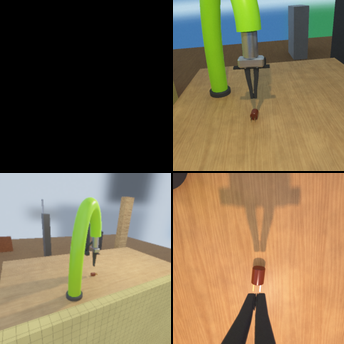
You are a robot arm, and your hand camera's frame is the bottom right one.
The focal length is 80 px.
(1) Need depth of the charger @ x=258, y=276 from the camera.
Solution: About 14.3 centimeters.
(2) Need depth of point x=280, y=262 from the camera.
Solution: About 16.2 centimeters.
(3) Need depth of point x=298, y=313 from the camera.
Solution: About 17.7 centimeters.
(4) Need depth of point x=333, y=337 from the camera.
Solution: About 17.9 centimeters.
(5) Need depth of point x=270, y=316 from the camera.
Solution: About 18.4 centimeters.
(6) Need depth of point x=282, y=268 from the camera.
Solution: About 16.4 centimeters.
